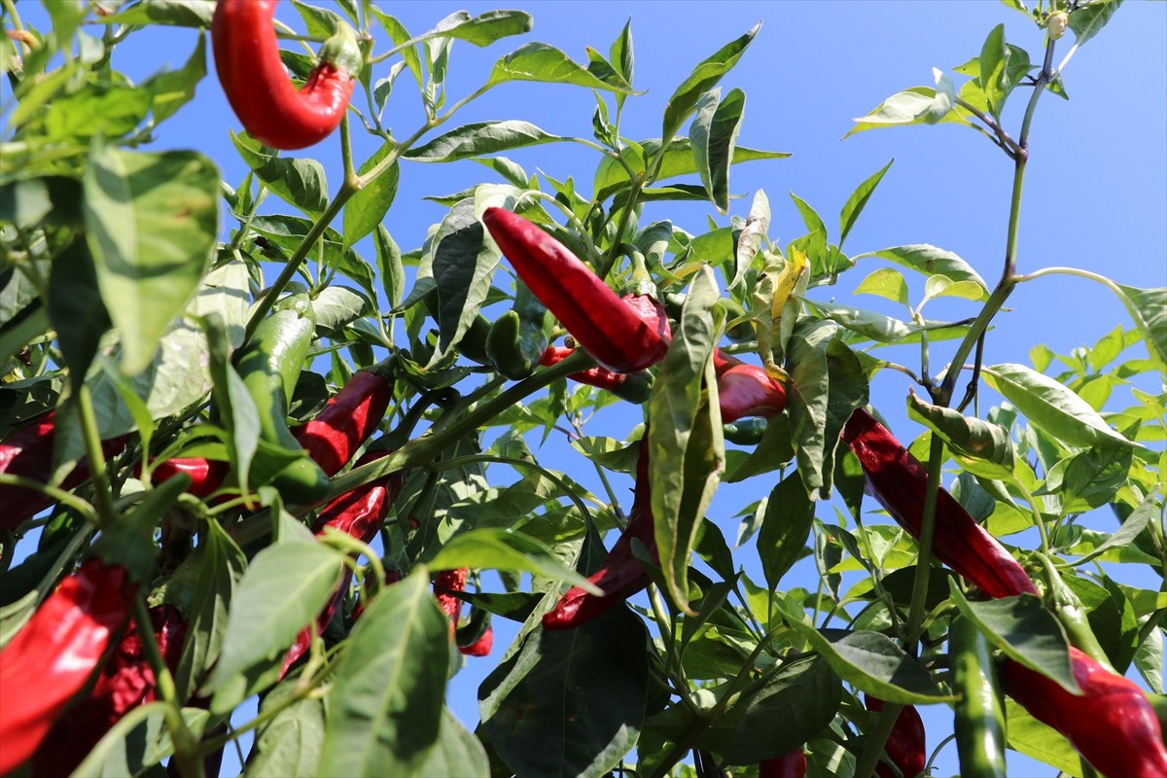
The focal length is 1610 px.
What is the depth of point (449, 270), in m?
0.710
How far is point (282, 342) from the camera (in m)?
0.695
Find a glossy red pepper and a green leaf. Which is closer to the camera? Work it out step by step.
Glossy red pepper: pixel (355, 524), depth ≈ 73.4 cm
Green leaf: pixel (685, 435), depth ≈ 58.4 cm
Depths: 58.4 < 73.4
Closer: green leaf
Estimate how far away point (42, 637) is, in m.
0.532
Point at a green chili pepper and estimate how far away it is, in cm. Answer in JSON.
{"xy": [278, 386], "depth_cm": 66.6}
